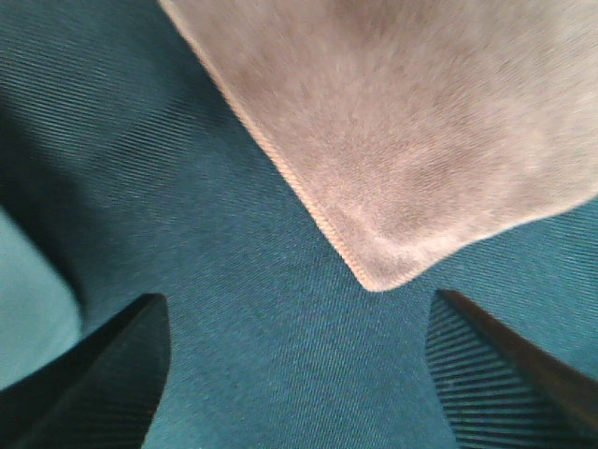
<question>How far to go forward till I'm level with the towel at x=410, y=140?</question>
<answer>About 10.0 cm.</answer>
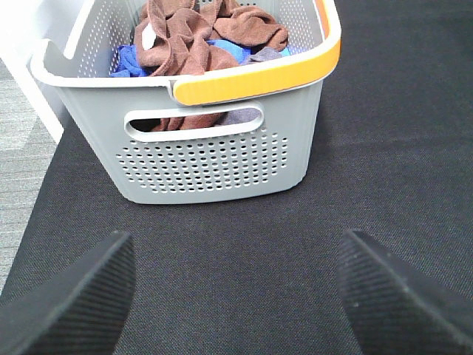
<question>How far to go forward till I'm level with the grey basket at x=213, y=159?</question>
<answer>About 23.4 cm.</answer>
